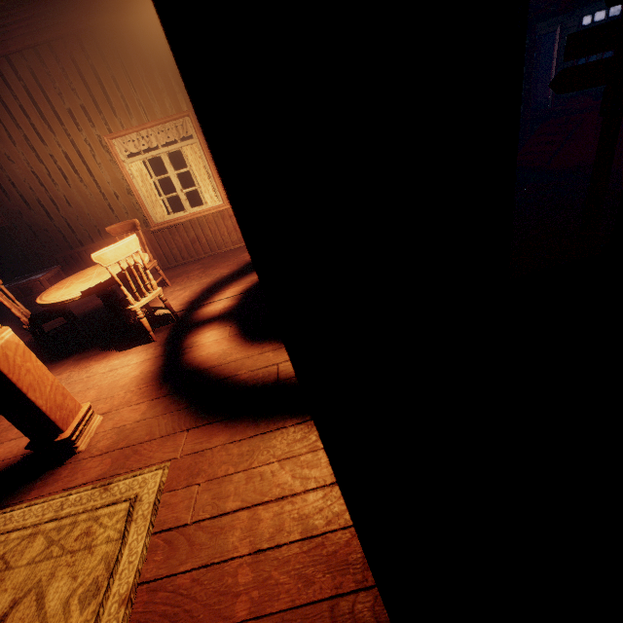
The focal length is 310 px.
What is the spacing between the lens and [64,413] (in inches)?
100

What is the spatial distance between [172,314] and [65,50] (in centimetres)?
449

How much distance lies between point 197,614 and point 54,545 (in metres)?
1.13

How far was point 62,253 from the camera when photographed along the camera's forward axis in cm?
616

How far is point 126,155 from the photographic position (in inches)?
217

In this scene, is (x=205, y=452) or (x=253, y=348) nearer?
(x=205, y=452)

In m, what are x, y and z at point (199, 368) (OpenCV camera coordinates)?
(-1.14, 0.58, 3.15)

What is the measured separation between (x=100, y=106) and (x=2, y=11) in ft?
4.33

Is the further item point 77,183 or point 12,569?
point 77,183

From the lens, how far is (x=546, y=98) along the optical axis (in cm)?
1354

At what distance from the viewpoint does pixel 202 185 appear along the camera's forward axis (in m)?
5.83

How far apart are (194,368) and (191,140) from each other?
171 inches

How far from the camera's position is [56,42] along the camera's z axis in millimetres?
4684

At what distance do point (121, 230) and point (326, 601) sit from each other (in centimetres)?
546

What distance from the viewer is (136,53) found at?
4852 millimetres

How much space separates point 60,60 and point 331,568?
7230 mm

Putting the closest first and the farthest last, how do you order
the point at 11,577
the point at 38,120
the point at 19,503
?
the point at 11,577
the point at 19,503
the point at 38,120

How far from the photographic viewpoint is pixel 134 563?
5.61 feet

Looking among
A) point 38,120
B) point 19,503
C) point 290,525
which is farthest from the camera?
point 38,120

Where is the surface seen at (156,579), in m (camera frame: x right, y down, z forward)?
(-0.81, 1.40, 1.63)

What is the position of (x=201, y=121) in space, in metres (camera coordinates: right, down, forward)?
(-0.10, -0.18, 0.30)

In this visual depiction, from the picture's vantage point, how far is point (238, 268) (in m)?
5.38

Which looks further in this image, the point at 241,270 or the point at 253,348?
the point at 241,270
